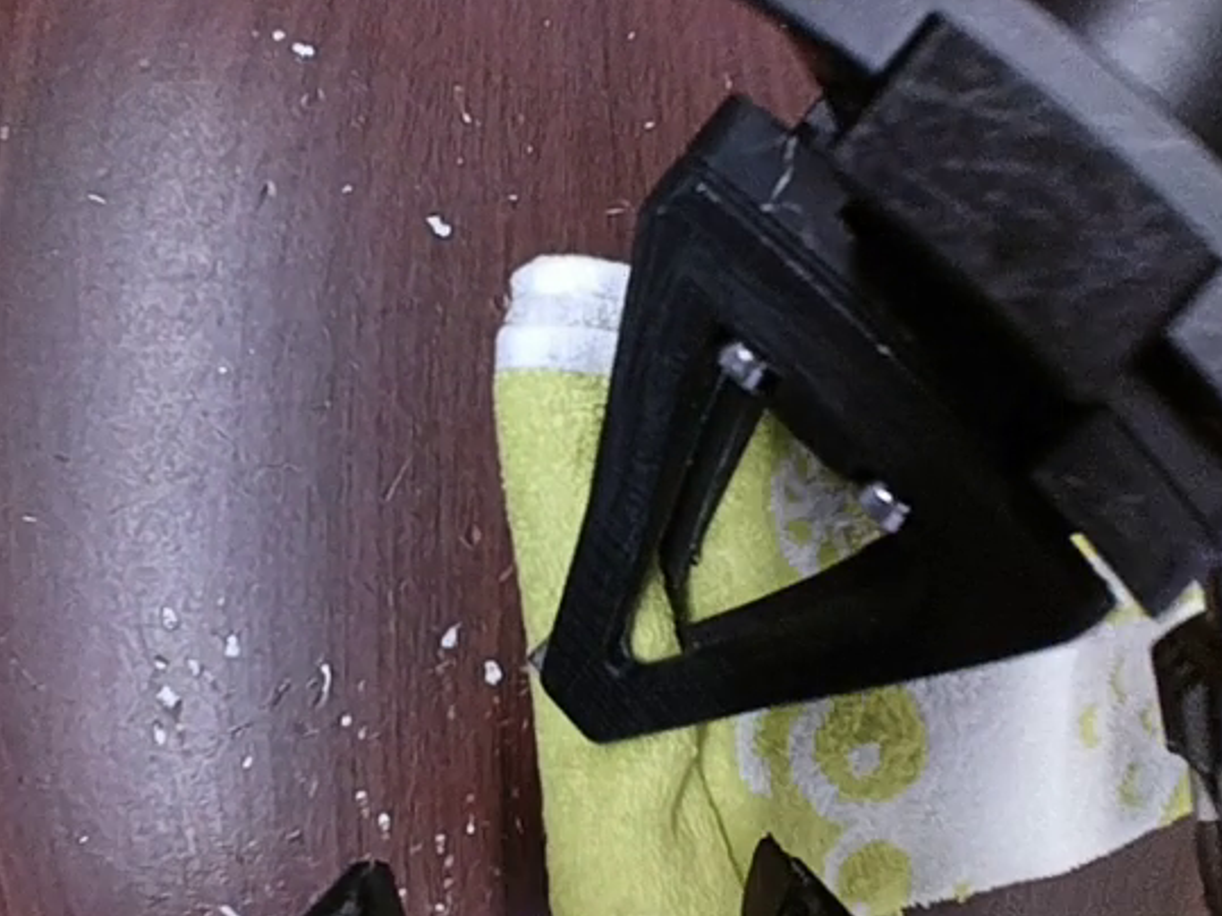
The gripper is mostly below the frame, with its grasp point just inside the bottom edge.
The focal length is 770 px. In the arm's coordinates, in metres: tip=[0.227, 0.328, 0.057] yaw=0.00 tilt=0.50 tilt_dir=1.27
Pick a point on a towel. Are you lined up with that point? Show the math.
Towel: at (964, 783)
Going straight down, the gripper lands at: (553, 837)
Gap right in the image ≈ 0.084 m
Gap up in the image ≈ -0.003 m
Image right, in the arm's axes = (cos(yaw), sin(yaw)) = (cos(0.00), sin(0.00)) = (1.000, 0.000)
Image up, in the arm's axes = (-sin(yaw), cos(yaw)) = (0.000, 1.000)
Move = gap right × image right + gap up × image up = 0.084 × (1.000, 0.000) + (-0.003) × (0.000, 1.000) = (0.084, -0.003) m
Target = tip + move = (0.227, 0.328) + (0.084, -0.003) = (0.311, 0.325) m
Distance to move = √(0.084² + (-0.003)²) = 0.084 m
Lined up (within 0.02 m)? 0.084 ≥ 0.02, so no
